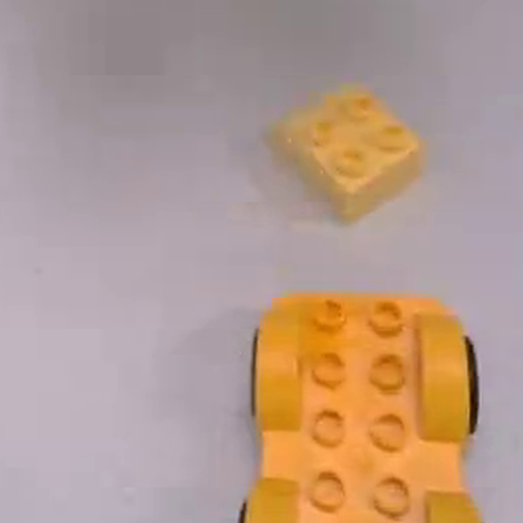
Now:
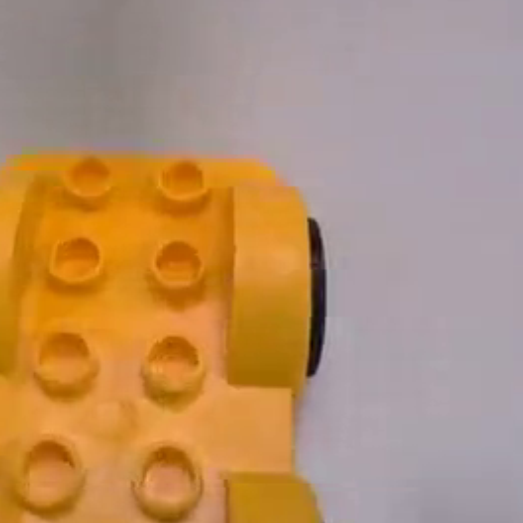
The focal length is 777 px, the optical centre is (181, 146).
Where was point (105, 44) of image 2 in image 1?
[319, 197]
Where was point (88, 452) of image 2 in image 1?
[347, 478]
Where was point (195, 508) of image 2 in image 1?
[408, 509]
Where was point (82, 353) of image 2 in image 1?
[337, 421]
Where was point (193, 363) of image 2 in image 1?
[400, 428]
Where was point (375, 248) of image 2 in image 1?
[513, 345]
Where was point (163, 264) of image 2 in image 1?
[379, 367]
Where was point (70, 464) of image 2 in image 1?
[339, 484]
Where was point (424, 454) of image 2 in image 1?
out of view
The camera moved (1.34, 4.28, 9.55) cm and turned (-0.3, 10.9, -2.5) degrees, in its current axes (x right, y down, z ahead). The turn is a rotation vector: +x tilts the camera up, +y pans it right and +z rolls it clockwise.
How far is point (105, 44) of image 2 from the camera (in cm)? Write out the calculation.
In image 1: (319, 197)
Lens distortion: small
Corrected for the turn = (319, 197) rotated by (0.3, -10.9, 2.5) degrees = (168, 195)
Disparity in y = 195 - 44 = 151 px
Pixels from centre = 195 - 146 = 49 px
Depth = (focal length * move down - pixels from centre * move ahead) / disparity = (777 * 4.28 - 49 * 9.55) / 151 = (3325.56 - 467.95) / 151 = 2857.61 / 151 = 18.9 cm
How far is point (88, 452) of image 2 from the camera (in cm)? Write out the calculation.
In image 1: (347, 478)
Lens distortion: small
Corrected for the turn = (347, 478) rotated by (0.3, -10.9, 2.5) degrees = (182, 470)
Disparity in x = 182 - 88 = 94 px
Pixels from centre = 182 - 181 = 1 px
Depth = (focal length * move right - pixels from centre * move ahead) / disparity = (777 * 1.34 - 1 * 9.55) / 94 = (1041.18 - 9.55) / 94 = 1031.63 / 94 = 11.0 cm
